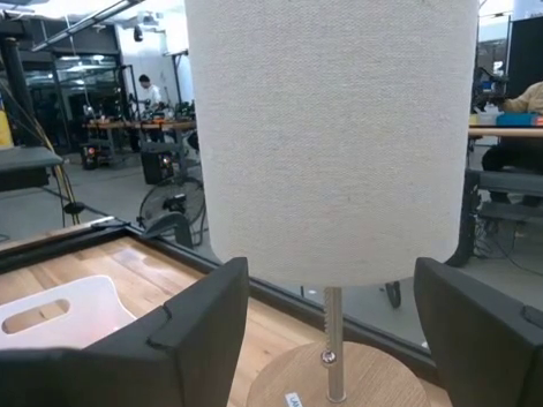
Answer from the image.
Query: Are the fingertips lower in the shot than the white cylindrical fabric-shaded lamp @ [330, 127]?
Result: yes
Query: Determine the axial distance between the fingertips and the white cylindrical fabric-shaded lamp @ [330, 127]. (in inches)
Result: 3.3
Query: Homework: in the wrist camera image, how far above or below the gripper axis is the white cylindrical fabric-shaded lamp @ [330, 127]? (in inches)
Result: up: 1.2
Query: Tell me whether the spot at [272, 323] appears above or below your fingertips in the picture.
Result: below
